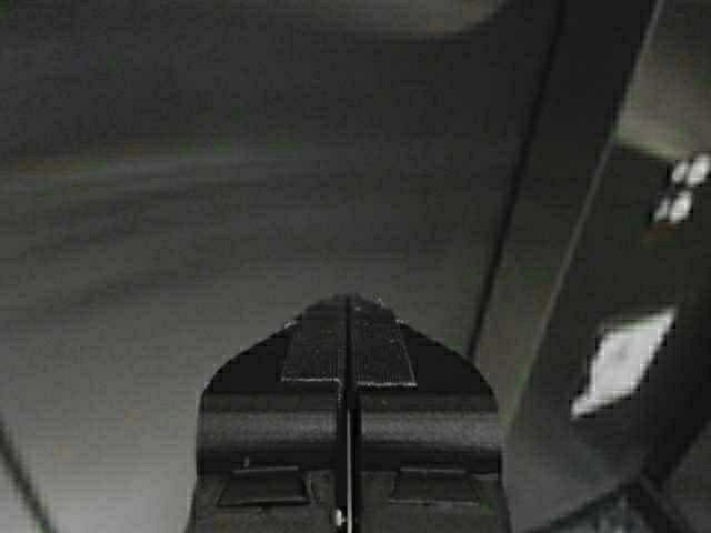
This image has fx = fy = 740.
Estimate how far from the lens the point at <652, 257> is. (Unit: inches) Roughly 23 in.
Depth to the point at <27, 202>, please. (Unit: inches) Roughly 14 in.
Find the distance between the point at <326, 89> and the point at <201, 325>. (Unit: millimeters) Roughly 181 mm.
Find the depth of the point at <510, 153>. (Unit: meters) Roughly 0.51 m.
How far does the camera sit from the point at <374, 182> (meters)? Roughly 0.47 m.
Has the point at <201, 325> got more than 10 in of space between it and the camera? Yep.
